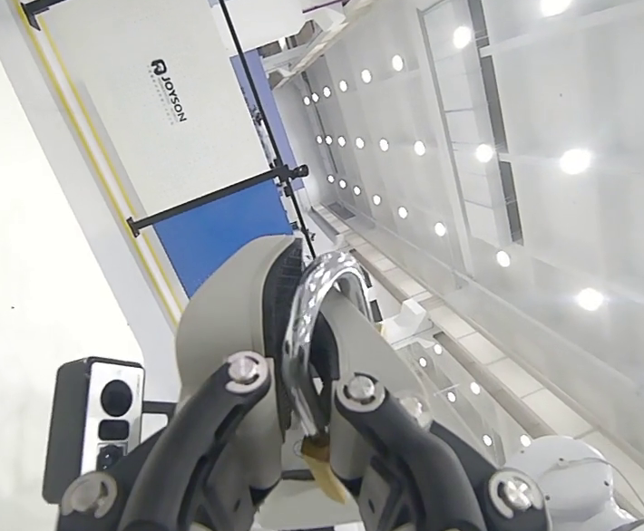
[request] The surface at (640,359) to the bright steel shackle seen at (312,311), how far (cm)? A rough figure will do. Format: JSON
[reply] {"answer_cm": 551}
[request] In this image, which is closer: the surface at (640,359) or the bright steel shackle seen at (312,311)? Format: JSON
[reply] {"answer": "bright steel shackle seen at (312,311)"}
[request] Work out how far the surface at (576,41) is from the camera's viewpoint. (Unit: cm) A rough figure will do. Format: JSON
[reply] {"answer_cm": 386}
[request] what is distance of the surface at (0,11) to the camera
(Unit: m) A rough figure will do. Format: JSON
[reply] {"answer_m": 2.16}
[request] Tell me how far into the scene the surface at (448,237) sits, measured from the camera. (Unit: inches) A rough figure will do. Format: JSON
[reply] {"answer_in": 268}
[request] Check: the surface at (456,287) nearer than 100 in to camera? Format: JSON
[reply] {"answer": false}
